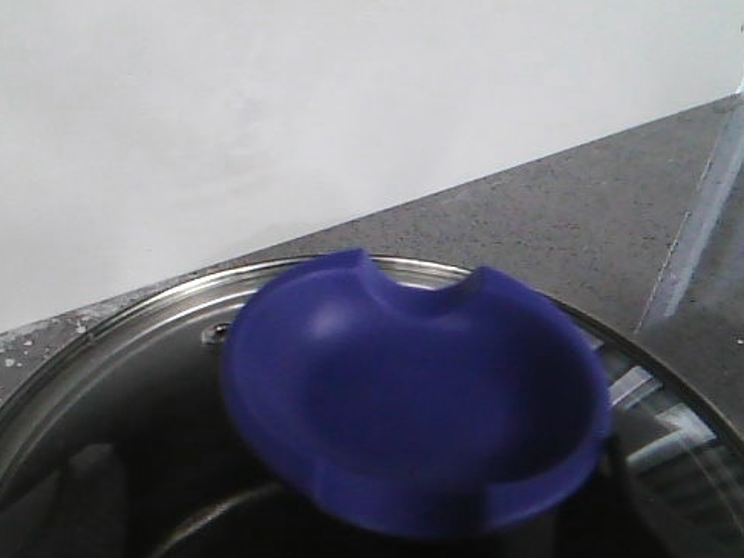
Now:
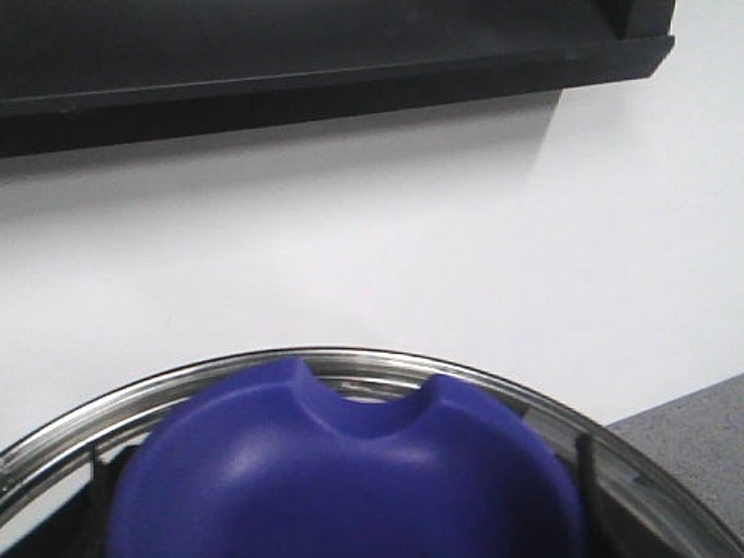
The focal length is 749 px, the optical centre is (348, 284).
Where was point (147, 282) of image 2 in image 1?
out of view
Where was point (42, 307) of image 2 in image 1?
out of view
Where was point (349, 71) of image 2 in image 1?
out of view
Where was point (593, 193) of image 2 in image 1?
out of view
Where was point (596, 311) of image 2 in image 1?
[485, 28]
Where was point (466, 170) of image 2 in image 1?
out of view
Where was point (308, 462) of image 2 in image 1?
moved
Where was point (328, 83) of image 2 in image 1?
out of view
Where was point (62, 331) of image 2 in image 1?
out of view
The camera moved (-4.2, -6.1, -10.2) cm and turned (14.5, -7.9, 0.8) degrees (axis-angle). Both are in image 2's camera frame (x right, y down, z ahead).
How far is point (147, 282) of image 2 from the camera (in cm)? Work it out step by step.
Same point in image 1: out of view, so can't triangulate
Estimated depth: about 40.2 cm
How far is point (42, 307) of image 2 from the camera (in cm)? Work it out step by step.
Same point in image 1: out of view, so can't triangulate
Estimated depth: about 38.0 cm
